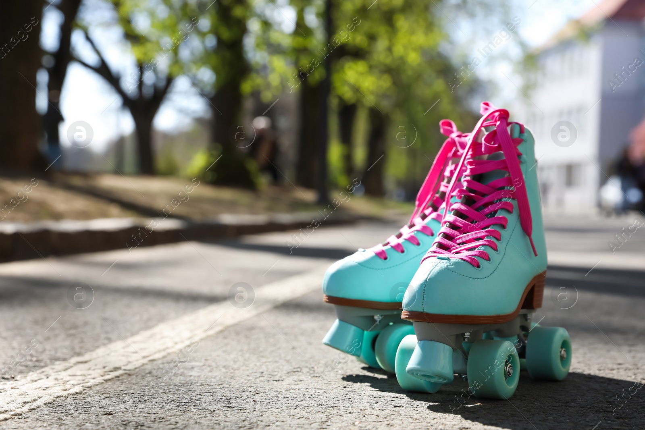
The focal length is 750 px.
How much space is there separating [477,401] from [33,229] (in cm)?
610

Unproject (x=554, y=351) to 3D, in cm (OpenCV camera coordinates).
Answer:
(83, 49, 272)

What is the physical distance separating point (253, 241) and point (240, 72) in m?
8.66

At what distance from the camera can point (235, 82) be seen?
18594mm

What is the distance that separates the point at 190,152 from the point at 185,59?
37164mm

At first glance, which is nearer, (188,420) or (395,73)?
(188,420)

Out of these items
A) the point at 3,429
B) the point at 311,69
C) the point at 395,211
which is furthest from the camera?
the point at 395,211

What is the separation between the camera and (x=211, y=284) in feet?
19.1

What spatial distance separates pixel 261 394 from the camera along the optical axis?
8.28ft

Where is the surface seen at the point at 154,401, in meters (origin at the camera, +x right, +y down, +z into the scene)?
(-0.54, 0.60, 2.41)

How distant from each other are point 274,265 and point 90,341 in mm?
3910

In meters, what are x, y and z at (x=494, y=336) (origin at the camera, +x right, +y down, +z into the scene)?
(0.62, 0.44, 2.75)

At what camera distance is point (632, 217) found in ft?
72.7

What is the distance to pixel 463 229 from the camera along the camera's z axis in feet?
8.58

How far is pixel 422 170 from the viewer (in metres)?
58.8

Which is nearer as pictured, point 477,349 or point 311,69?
point 477,349

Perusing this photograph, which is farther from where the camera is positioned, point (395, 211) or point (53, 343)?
point (395, 211)

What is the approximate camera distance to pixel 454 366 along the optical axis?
2484 millimetres

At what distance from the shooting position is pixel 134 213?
1056cm

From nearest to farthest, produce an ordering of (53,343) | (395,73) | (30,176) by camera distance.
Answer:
(53,343), (30,176), (395,73)

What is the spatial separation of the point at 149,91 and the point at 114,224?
81.1 feet

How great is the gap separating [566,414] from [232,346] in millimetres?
1574

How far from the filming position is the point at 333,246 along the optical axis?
9.88m
